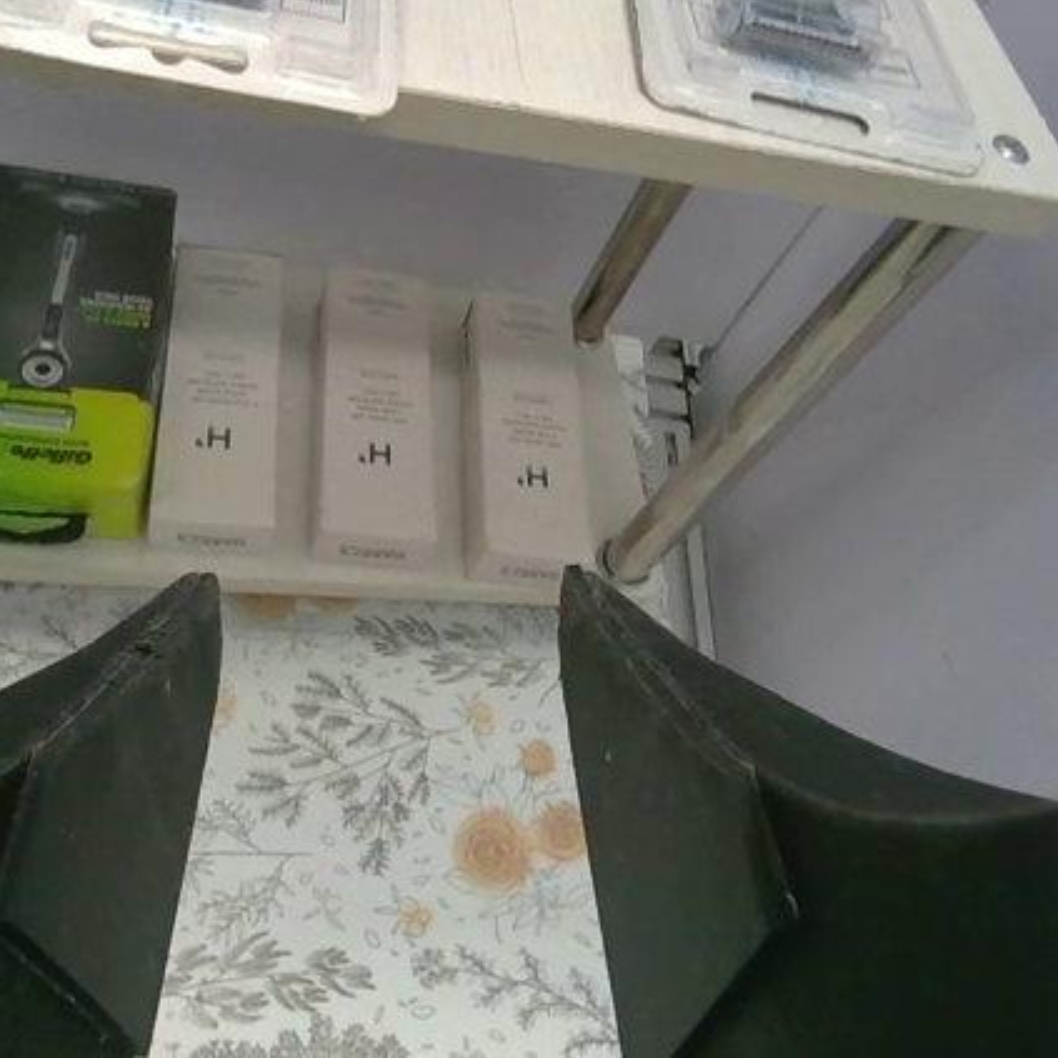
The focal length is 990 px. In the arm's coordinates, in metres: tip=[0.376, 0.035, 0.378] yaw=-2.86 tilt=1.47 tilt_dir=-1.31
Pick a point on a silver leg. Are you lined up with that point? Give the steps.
Silver leg: pixel (911, 256)
Where the gripper would land, going straight down: (222, 946)
Gap right in the image: about 0.183 m
Gap up in the image: about 0.170 m
Image right, in the arm's axes = (cos(yaw), sin(yaw)) = (cos(-2.86), sin(-2.86)) = (-0.961, -0.278)
Image up, in the arm's axes = (-sin(yaw), cos(yaw)) = (0.278, -0.961)
Move = gap right * image right + gap up * image up = 0.183 * (-0.961, -0.278) + 0.170 * (0.278, -0.961) = (-0.129, -0.214) m
Goal = tip + move = (0.376, 0.035) + (-0.129, -0.214) = (0.247, -0.179) m
Distance to move = sqrt((-0.129)^2 + (-0.214)^2) = 0.250 m
Lined up (within 0.02 m)? 0.250 >= 0.02, so no
